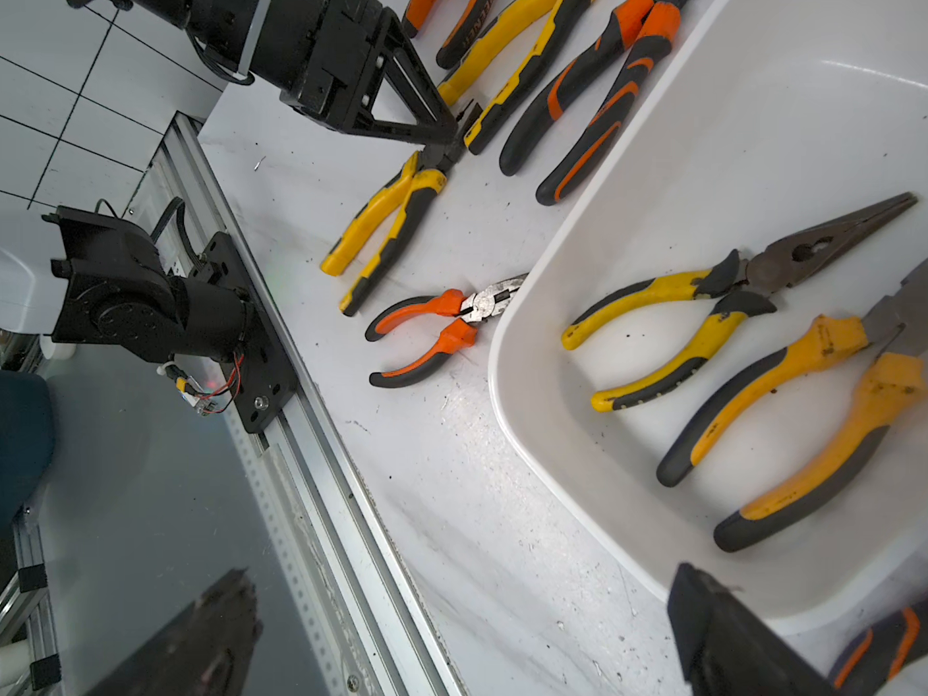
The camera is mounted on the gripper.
(1) Which horizontal side of the robot's hand does the white storage box at (868, 75) occupy in the photo?
Solution: right
(2) In this photo, which way must the white storage box at (868, 75) travel vertically to reach the pliers at (802, 254): up or down?
Solution: down
(3) What direction should the gripper shift laterally to get closer to the pliers at (802, 254)?
Solution: right
